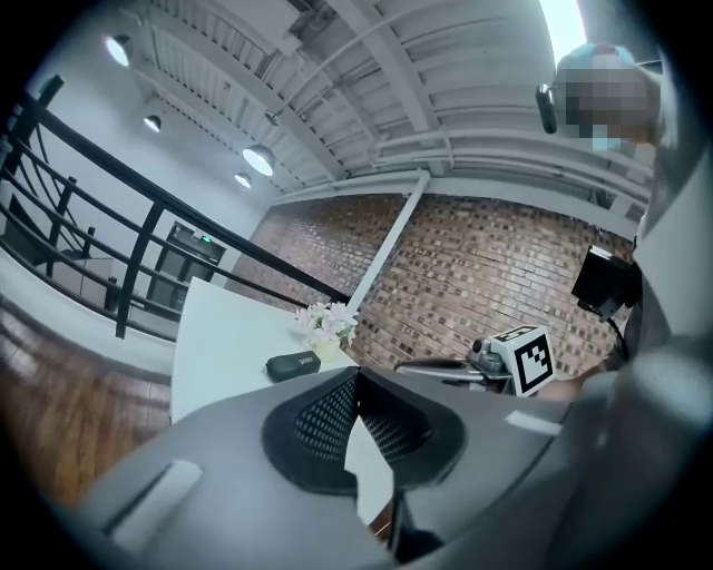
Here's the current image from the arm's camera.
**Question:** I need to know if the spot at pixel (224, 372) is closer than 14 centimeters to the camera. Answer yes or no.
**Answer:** No

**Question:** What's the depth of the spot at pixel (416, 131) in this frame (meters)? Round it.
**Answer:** 1.27 meters

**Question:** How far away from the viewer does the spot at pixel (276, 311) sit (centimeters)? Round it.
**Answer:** 76 centimeters

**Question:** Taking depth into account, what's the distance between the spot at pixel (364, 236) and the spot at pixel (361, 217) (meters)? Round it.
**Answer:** 0.35 meters

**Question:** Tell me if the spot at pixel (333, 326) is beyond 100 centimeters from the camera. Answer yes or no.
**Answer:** No

